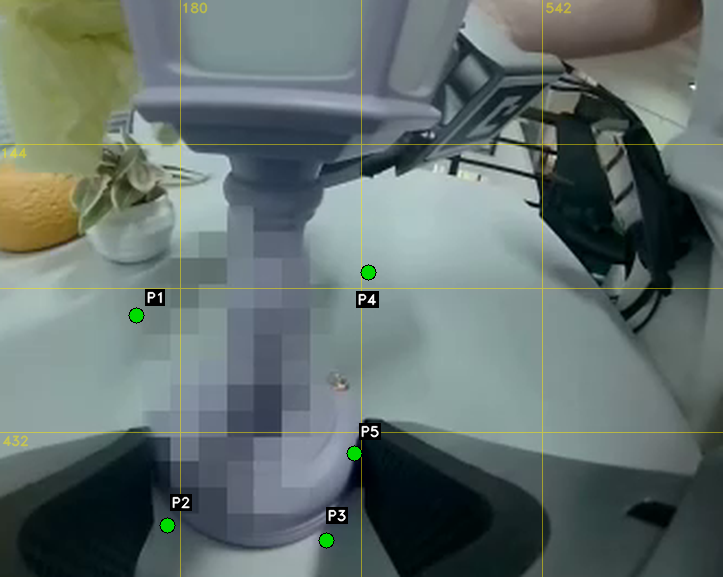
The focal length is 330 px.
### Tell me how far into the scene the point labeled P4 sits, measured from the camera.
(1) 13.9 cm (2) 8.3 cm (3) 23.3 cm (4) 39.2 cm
(3)

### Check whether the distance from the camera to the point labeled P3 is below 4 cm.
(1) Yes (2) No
(2)

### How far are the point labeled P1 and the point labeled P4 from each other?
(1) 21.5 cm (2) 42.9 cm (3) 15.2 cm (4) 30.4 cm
(3)

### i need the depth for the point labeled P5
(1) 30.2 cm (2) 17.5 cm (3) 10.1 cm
(3)

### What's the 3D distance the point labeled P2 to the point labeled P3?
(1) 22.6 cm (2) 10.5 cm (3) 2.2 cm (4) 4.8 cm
(4)

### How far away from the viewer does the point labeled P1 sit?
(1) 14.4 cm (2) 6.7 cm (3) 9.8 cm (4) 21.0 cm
(1)

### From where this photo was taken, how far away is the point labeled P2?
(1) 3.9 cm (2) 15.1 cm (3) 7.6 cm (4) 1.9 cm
(3)

